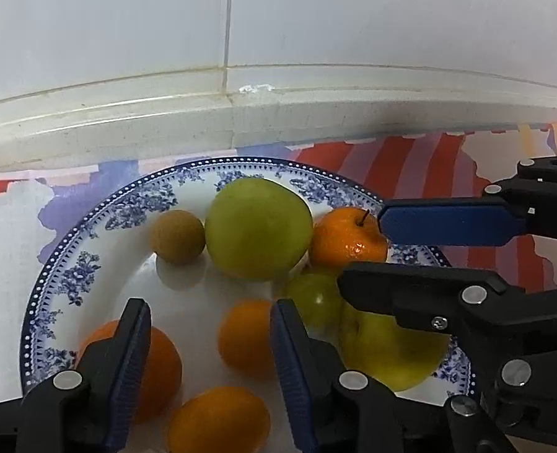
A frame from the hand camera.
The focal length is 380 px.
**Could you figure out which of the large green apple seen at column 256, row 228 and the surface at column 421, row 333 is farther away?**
The large green apple seen at column 256, row 228

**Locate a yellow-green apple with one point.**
column 390, row 349

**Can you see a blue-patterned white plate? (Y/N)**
Y

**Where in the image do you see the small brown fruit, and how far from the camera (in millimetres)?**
column 177, row 237, 174 mm

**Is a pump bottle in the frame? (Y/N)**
N

